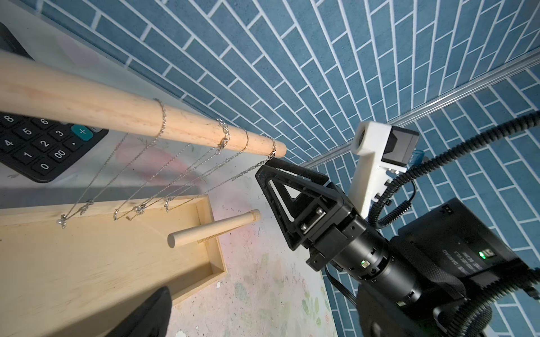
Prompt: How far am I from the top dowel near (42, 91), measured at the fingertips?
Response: 11.5 cm.

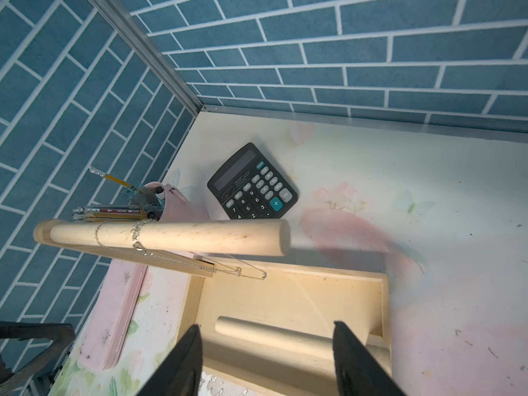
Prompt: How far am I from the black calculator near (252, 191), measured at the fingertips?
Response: 32.2 cm.

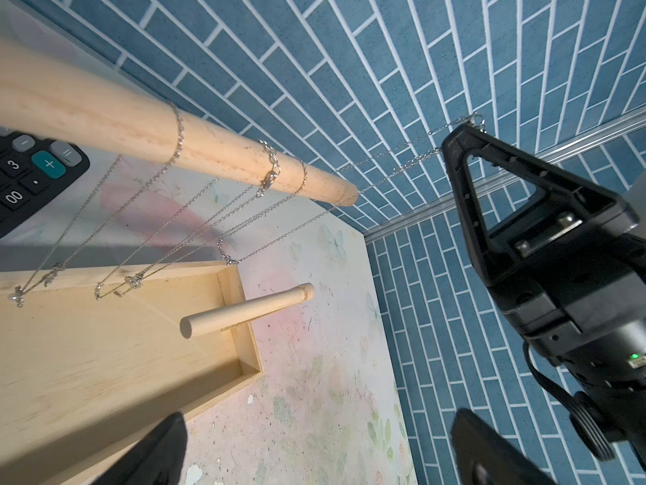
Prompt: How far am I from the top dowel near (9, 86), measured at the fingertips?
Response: 11.4 cm.

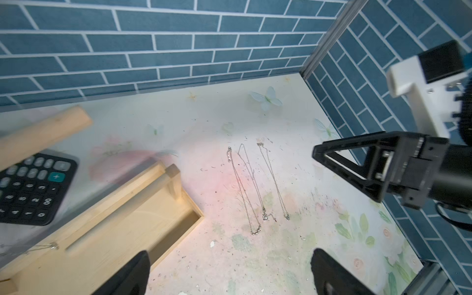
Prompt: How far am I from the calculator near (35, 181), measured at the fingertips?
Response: 40.4 cm.

